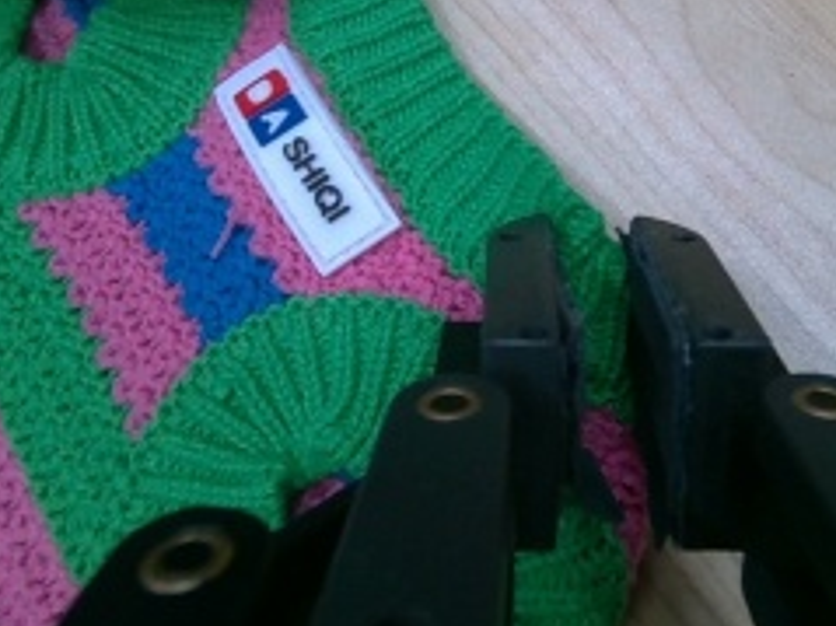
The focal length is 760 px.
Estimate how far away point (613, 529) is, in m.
0.085
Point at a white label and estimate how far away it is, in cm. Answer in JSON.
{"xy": [309, 166], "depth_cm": 9.9}
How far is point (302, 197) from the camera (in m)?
0.098
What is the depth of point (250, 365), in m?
0.091
